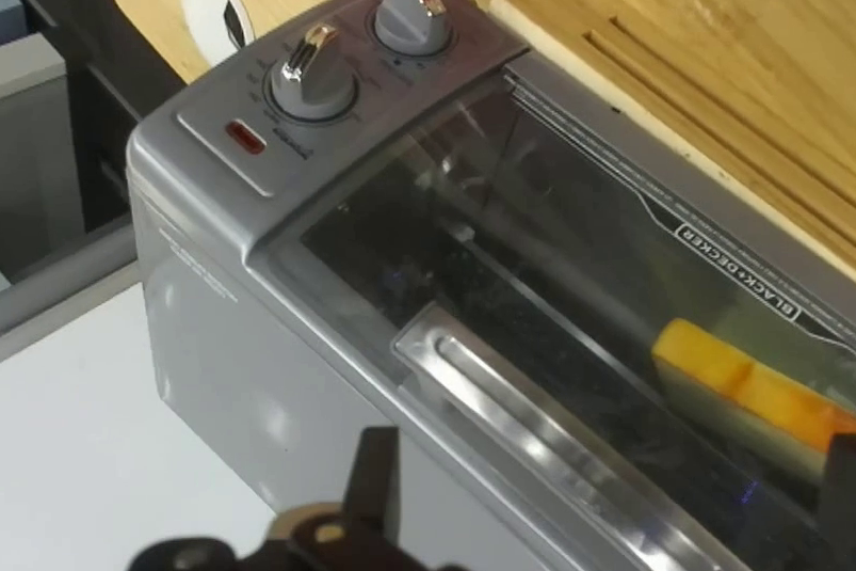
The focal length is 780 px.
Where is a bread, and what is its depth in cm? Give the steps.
Position in the image: (754, 394)
Edge pixels: (785, 469), (825, 397)
Size in pixels = √((825 − 785)² + (469 − 397)²) = 82 px
Real size ≈ 3.2 cm
Depth = focal length × real size ÷ size in pixels = 780 × 3.2 ÷ 82 = 30.4 cm
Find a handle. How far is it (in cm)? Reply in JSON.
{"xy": [576, 465], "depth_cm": 22.6}
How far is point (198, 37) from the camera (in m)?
0.675
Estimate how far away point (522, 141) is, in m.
0.355
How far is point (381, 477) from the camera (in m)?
0.134
